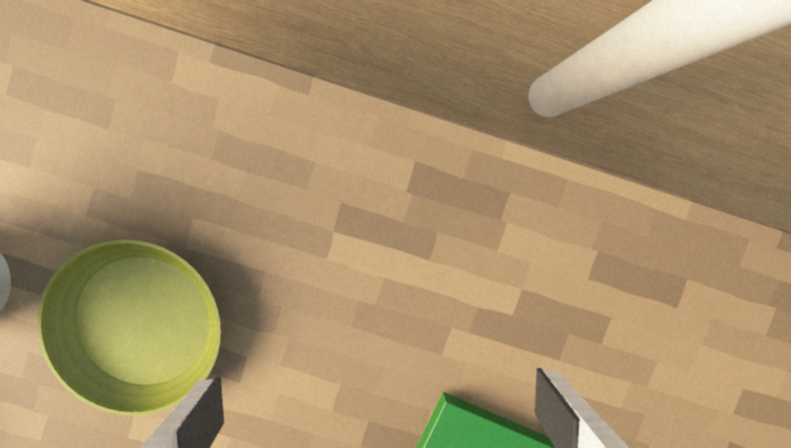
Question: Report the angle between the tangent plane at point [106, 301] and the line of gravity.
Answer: 90°

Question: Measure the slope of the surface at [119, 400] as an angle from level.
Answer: 55°

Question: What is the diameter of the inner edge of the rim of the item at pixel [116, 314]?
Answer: 10.0 cm

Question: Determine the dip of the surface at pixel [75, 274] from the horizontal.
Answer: 52°

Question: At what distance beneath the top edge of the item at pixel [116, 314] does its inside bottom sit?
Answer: 1.4 cm

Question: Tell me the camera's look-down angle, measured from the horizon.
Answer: 84°

